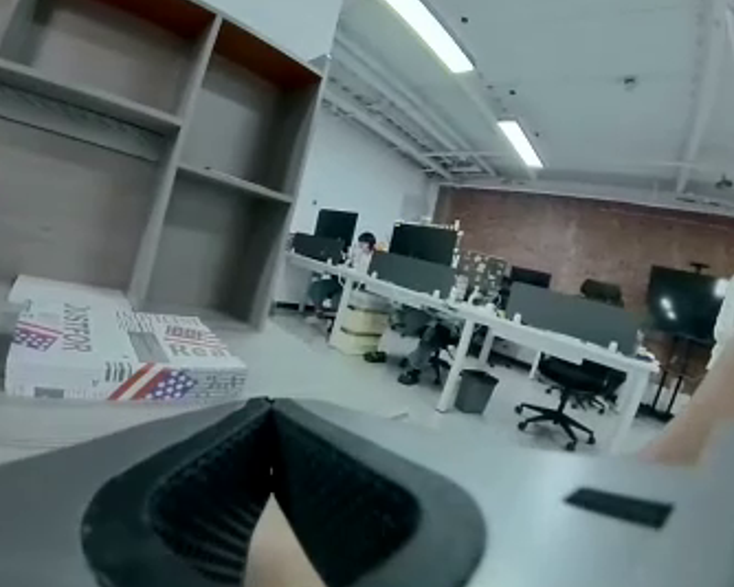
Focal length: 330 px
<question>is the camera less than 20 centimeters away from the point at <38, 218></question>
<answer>No</answer>
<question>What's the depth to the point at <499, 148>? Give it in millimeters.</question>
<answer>4705 millimeters</answer>
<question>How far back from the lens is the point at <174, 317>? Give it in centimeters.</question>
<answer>43.5 centimeters</answer>
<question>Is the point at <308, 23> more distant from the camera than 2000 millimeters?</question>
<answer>No</answer>
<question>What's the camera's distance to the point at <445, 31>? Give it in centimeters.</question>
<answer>183.9 centimeters</answer>
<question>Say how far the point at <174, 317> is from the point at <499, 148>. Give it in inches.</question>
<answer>208.5 inches</answer>
